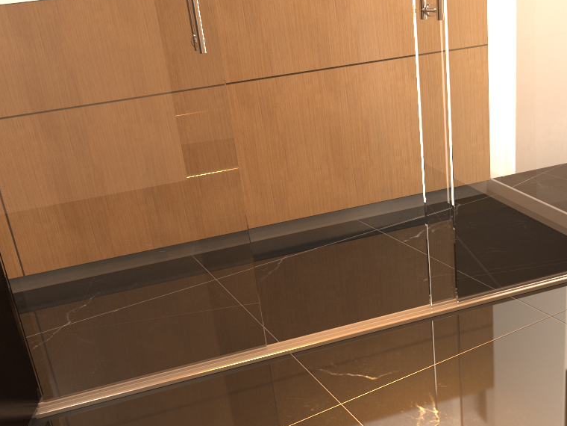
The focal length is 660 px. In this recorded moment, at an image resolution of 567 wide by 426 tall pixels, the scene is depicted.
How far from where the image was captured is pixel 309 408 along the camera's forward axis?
232cm

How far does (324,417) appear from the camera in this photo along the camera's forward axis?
226cm

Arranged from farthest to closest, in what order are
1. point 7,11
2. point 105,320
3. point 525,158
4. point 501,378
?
point 525,158 → point 105,320 → point 501,378 → point 7,11

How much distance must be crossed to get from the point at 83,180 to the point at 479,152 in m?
1.52

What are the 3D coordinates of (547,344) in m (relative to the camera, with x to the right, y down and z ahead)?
(1.02, 0.50, 2.49)

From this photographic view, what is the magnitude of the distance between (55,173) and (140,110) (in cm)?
36

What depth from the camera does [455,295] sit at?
9.36 ft

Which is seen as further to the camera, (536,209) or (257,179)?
(257,179)

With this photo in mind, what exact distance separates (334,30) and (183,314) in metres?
1.86

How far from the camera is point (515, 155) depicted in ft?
8.82

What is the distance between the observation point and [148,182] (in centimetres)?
238

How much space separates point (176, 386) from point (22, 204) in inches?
34.8

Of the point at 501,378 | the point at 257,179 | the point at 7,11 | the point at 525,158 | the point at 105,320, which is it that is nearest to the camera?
the point at 7,11

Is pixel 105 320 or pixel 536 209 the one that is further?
pixel 536 209

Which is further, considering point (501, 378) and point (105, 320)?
point (105, 320)

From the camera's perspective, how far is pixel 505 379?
7.60ft

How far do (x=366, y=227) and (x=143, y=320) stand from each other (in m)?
1.74

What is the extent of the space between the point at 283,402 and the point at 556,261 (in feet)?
4.64

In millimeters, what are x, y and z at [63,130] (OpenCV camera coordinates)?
(-735, -275, 2264)

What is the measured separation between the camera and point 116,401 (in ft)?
8.30

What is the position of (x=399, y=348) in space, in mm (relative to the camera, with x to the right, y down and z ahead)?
(462, 540, 2604)

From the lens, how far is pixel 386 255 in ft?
11.4

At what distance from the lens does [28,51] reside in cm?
217
